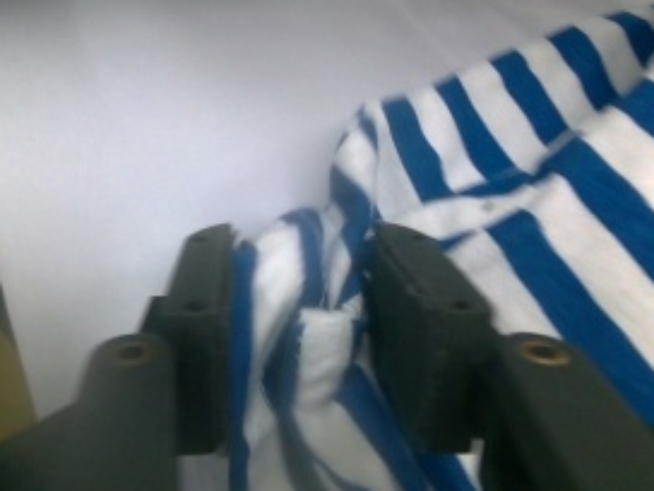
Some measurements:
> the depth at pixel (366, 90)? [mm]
144mm
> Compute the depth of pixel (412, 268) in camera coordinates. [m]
0.085m
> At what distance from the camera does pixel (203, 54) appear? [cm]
14.1cm
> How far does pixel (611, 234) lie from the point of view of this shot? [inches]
4.2in
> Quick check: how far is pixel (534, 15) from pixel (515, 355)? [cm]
13.0cm
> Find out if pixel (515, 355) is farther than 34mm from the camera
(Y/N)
Y
